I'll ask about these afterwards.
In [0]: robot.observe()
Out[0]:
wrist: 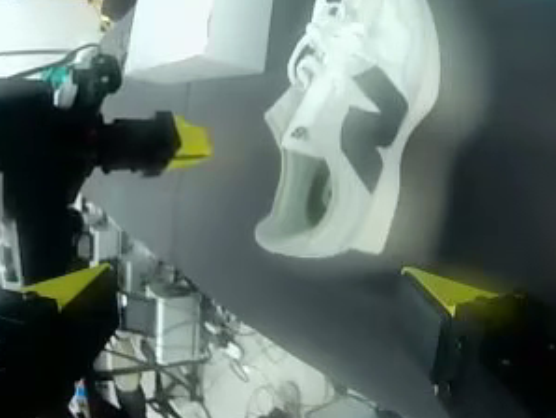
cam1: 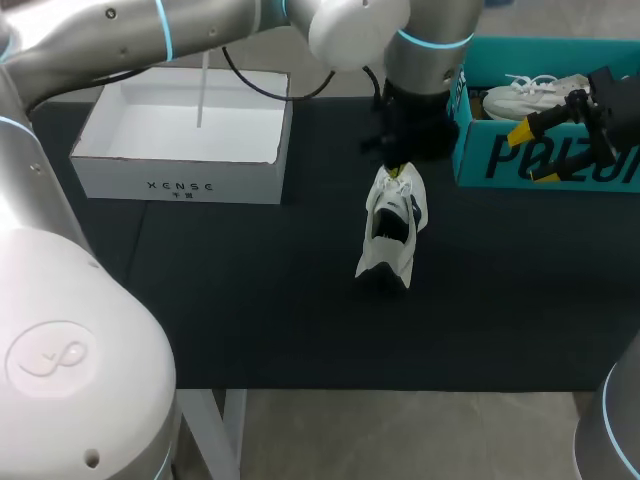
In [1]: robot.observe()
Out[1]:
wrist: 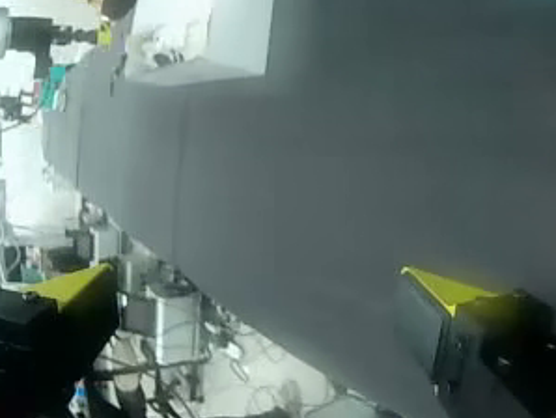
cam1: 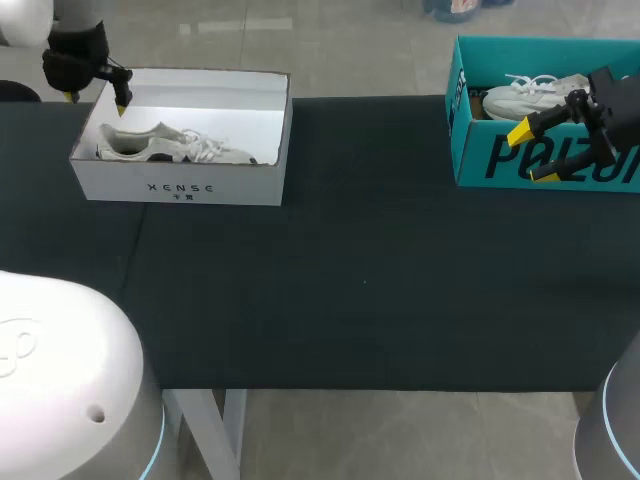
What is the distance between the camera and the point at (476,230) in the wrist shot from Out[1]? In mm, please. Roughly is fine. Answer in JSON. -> {"estimate_mm": 304}
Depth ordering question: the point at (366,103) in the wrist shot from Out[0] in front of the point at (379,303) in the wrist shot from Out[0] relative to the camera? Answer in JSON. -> {"estimate": true}
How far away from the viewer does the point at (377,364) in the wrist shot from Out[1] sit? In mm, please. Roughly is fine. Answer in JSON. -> {"estimate_mm": 387}
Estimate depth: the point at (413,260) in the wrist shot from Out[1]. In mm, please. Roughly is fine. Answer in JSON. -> {"estimate_mm": 355}
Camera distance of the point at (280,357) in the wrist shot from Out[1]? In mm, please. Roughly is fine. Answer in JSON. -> {"estimate_mm": 1730}
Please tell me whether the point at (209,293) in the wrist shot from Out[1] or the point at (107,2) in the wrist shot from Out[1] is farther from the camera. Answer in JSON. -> {"estimate": "point at (107,2) in the wrist shot from Out[1]"}
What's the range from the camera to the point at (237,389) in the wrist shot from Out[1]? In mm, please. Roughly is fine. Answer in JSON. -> {"estimate_mm": 2021}
